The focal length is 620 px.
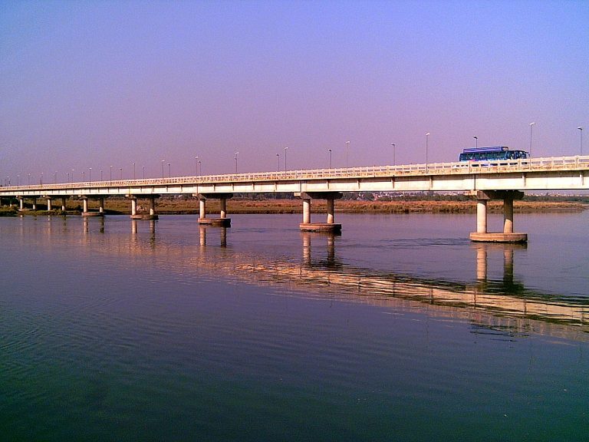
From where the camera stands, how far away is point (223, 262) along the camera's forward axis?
49125mm

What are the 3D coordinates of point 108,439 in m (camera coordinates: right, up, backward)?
(-4.13, -4.84, -13.76)

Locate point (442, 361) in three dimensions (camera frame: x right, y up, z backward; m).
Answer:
(4.68, -4.44, -19.55)

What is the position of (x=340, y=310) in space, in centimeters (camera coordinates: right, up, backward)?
(211, -406, -2819)

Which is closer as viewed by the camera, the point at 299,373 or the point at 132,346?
the point at 299,373

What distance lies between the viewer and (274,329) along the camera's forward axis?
24031 millimetres

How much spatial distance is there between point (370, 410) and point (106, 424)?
632 cm

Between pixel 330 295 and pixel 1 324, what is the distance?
15681 millimetres

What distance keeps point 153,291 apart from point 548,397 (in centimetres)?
2272

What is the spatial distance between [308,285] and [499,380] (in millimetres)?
19334

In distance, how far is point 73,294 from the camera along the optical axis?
32688mm

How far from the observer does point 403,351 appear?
68.1 ft

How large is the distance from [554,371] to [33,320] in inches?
788

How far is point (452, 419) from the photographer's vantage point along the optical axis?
48.4 ft

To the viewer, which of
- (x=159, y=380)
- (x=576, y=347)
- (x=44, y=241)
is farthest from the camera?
(x=44, y=241)

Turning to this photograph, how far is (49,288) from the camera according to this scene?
3503 centimetres

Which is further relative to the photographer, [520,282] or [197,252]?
[197,252]

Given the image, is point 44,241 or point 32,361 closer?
point 32,361

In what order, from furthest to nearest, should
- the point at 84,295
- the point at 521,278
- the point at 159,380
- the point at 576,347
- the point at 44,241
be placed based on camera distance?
1. the point at 44,241
2. the point at 521,278
3. the point at 84,295
4. the point at 576,347
5. the point at 159,380

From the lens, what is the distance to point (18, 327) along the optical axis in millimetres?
24484

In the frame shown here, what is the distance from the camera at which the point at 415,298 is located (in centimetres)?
3181

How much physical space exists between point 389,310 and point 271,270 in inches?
666

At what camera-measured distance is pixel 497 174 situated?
6266cm
